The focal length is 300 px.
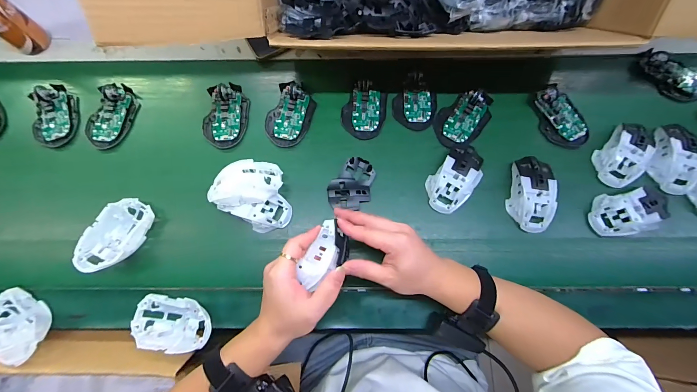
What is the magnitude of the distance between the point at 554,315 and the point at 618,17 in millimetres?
429

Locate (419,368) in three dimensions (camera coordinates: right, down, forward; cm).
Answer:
(11.2, 27.3, 47.2)

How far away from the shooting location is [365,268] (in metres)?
0.36

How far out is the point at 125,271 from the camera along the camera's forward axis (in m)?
0.46

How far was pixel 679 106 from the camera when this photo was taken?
501 millimetres

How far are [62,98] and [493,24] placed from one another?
72.7 centimetres

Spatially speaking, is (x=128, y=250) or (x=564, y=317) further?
(x=128, y=250)

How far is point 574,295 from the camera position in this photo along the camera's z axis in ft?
1.43

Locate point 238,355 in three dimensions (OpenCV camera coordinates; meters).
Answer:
(-0.124, 0.180, 0.335)

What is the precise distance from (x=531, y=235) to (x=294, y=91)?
1.437 ft

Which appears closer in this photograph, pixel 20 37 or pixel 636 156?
pixel 636 156

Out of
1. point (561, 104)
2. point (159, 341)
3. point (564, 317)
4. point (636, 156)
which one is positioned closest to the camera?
point (564, 317)

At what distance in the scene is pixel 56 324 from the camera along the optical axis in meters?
0.42

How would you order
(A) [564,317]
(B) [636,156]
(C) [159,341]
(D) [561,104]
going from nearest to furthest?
(A) [564,317] → (C) [159,341] → (B) [636,156] → (D) [561,104]

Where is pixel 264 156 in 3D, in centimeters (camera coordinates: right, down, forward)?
(-13.7, -6.5, 48.6)

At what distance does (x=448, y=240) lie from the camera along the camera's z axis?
0.45 metres

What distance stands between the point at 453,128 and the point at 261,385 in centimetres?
45.7

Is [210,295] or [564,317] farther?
[210,295]

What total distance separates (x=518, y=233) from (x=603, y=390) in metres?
0.21

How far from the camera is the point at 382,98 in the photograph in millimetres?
516

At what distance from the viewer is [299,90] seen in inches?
19.93

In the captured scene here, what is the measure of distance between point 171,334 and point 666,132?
79.7cm

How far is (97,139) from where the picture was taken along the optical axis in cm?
49.5
